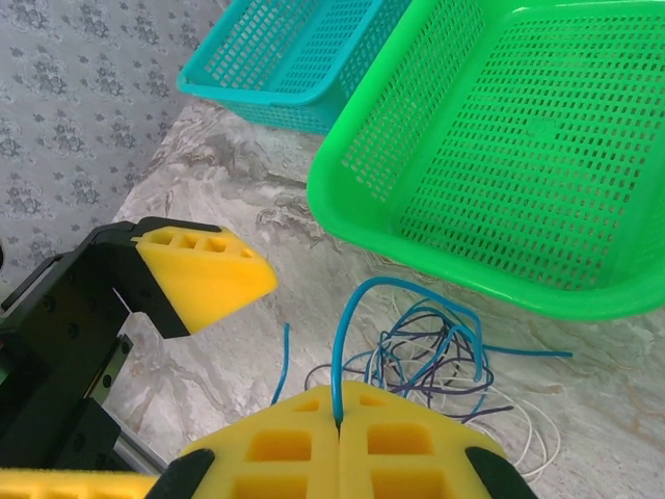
<question>Find the distance between the point at x=89, y=439 and the point at x=87, y=344. [centimeters] Just the number.</question>
<answer>3.7</answer>
<question>Does the point at x=387, y=360 appear deeper in the image than the point at x=87, y=344? Write 1 for yes and 0 for no.</question>
<answer>1</answer>
<question>which one closer to camera, the point at x=89, y=439 or the point at x=441, y=245?</question>
<answer>point at x=89, y=439</answer>
<question>between the point at x=389, y=155 and the point at x=628, y=438 which is further from camera</question>
<answer>point at x=389, y=155</answer>
